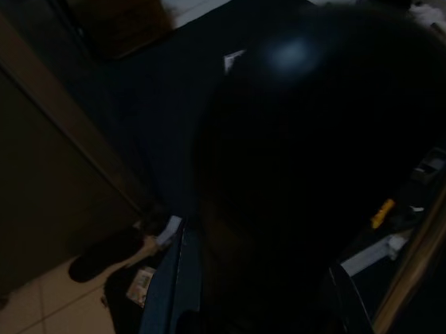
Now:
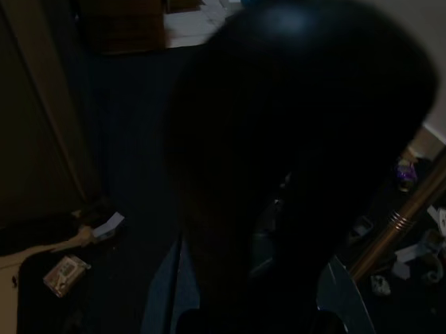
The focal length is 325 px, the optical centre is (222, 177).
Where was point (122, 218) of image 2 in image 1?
[180, 220]
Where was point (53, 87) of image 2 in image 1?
[70, 119]
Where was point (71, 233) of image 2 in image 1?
[138, 245]
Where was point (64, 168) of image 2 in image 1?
[110, 189]
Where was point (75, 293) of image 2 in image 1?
hidden
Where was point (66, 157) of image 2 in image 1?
[108, 179]
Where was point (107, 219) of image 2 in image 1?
[166, 224]
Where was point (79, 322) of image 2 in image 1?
hidden
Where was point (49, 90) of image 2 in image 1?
[68, 123]
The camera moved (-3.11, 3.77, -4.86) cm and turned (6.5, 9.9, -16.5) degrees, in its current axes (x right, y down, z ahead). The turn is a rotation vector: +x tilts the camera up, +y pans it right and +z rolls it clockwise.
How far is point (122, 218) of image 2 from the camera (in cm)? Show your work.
In image 1: (180, 220)
Lens distortion: small
Corrected for the turn = (180, 220) rotated by (-6.5, -9.9, 16.5) degrees = (103, 237)
Disparity in x = 103 - 122 = -19 px
Pixels from centre = 103 - 222 = -119 px
Depth = (focal length * move right - pixels from centre * move ahead) / disparity = (325 * (-3.11) - (-119) * (-4.86)) / (-19) = (-1010.75 - 578.34) / (-19) = -1589.09 / (-19) = 83.6 cm
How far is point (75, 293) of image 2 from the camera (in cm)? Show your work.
In image 1: hidden, so can't triangulate
Depth ~ 73.7 cm
